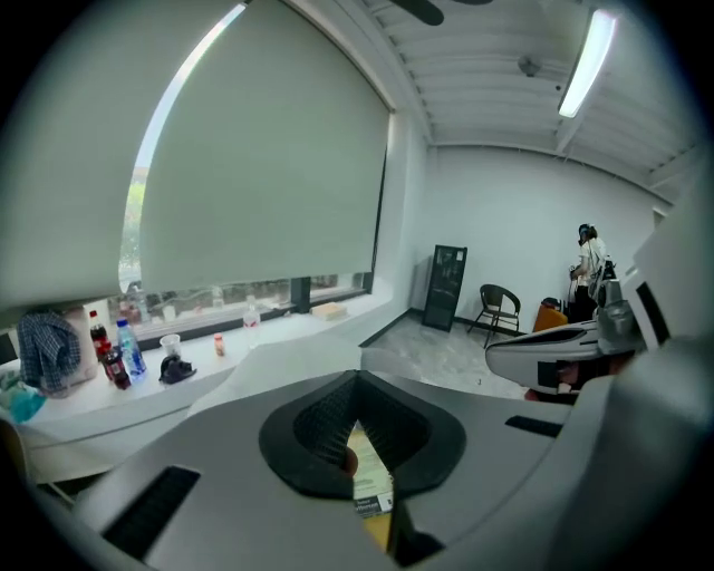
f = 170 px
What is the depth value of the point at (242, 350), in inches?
~23.4 inches
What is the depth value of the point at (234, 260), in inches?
~25.3 inches
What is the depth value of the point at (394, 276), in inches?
~66.3 inches
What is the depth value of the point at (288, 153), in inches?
~27.9 inches
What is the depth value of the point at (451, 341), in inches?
~64.8 inches
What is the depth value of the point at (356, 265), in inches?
~58.7 inches
